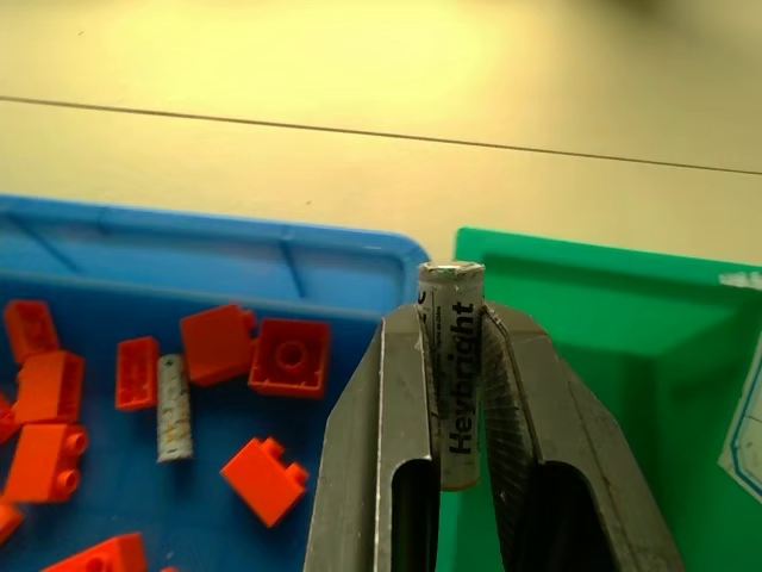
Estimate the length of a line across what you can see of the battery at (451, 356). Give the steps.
True span: about 4.7 cm
Opposite edges: (451, 265), (451, 490)
Span in pixels = 490 - 265 = 225 px
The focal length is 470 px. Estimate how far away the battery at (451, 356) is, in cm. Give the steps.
Depth = focal length * true span / span in pixels = 470 * 4.7 / 225 = 9.8 cm
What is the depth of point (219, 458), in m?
0.204
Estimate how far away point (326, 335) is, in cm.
20.9
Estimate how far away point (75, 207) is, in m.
0.191
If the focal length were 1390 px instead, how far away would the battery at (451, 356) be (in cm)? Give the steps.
Depth = focal length * true span / span in pixels = 1390 * 4.7 / 225 = 29.0 cm
